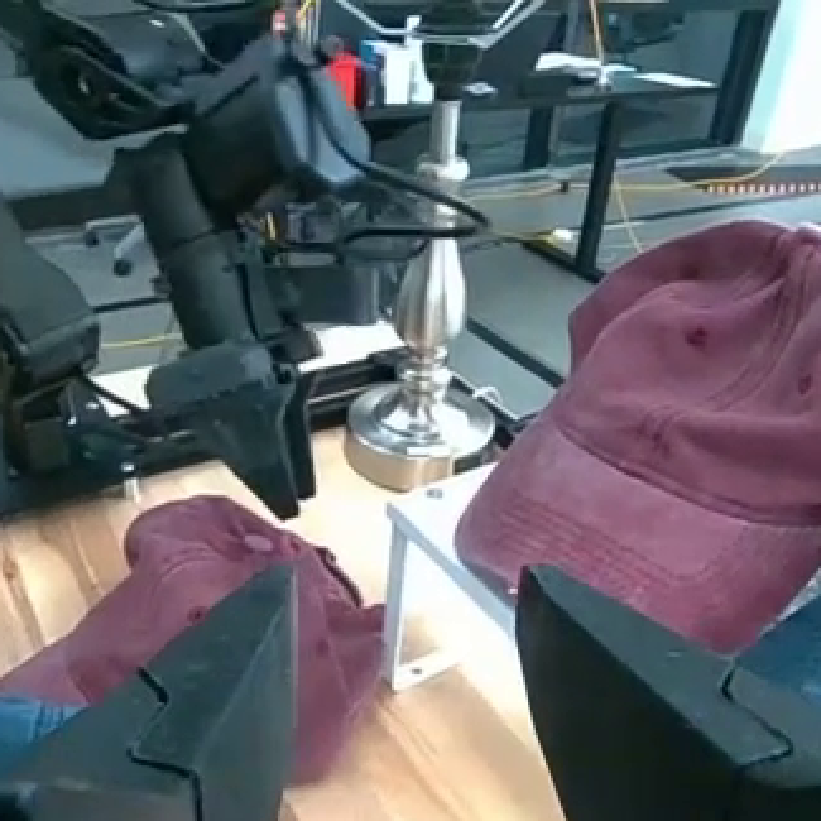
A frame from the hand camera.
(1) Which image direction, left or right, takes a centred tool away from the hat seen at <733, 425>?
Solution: left
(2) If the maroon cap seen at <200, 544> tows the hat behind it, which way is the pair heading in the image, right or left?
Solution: left
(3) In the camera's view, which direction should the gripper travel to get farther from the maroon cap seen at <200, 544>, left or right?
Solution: right
